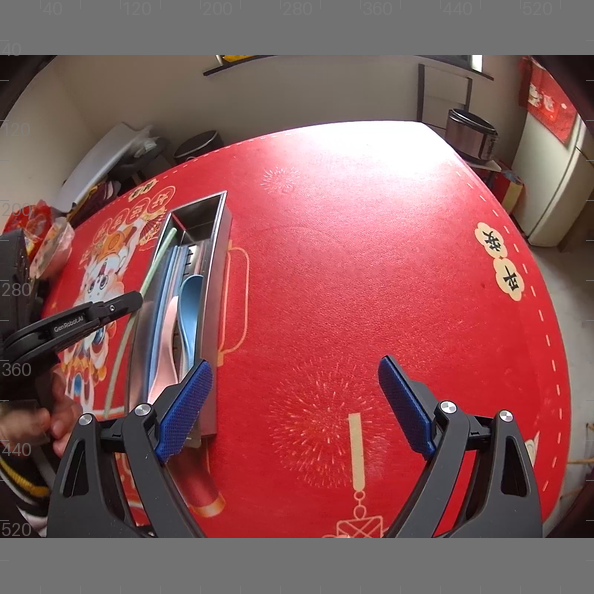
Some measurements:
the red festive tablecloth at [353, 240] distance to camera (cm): 23.9
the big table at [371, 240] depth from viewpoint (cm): 23.4
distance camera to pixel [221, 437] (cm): 17.7
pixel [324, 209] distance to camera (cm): 26.7
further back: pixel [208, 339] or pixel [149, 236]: pixel [149, 236]
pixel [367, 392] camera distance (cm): 17.2
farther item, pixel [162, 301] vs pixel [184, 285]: pixel [162, 301]
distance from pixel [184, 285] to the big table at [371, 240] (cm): 20.2
